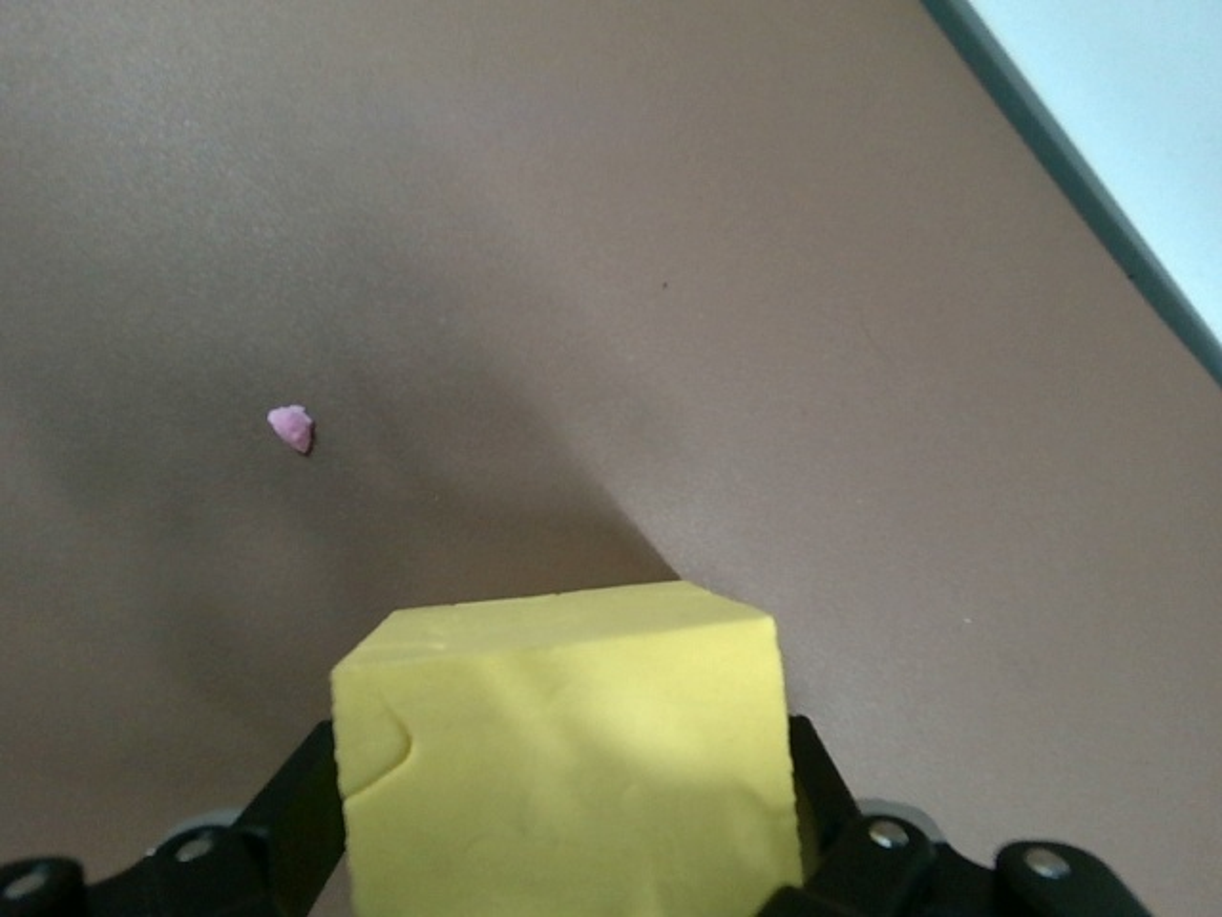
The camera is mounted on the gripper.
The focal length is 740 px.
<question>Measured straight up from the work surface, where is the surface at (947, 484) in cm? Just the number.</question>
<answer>0.0</answer>
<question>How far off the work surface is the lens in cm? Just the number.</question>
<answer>16.3</answer>
